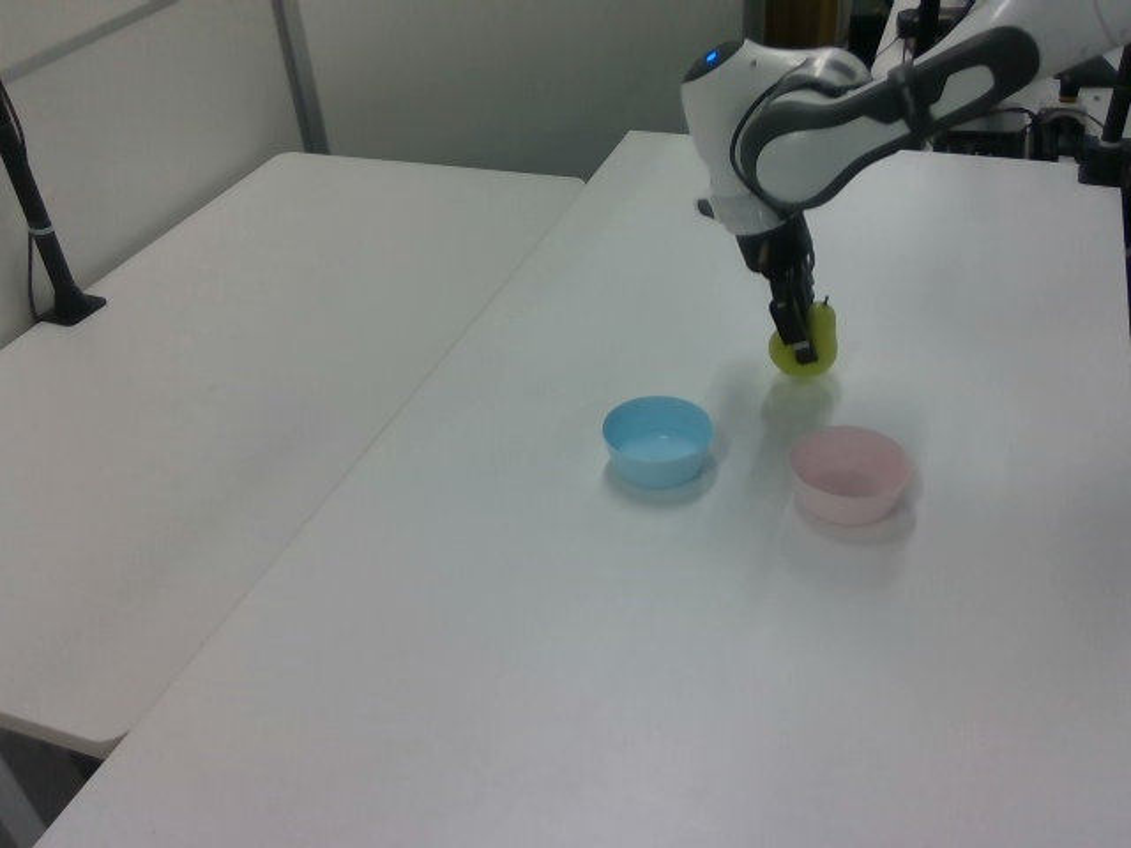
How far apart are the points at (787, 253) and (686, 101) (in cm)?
19.4
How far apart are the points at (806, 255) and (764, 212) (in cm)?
7.8
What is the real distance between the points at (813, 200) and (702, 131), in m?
0.151
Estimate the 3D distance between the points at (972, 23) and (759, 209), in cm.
28.0
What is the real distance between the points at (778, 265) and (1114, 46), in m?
0.372
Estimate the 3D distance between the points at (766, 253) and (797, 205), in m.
0.144
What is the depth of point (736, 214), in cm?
111.4
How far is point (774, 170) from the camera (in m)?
0.965
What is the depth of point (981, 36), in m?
0.869
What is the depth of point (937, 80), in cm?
88.9
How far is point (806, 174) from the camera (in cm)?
95.8
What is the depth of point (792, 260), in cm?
114.1
